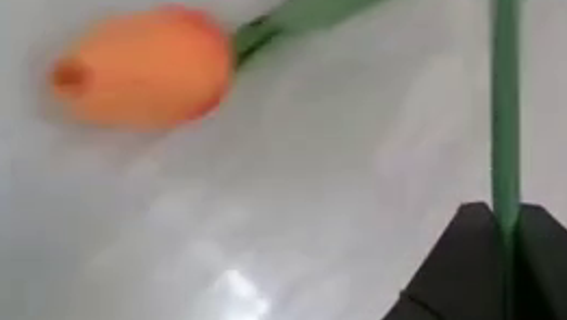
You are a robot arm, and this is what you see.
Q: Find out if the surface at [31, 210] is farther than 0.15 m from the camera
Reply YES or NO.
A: YES
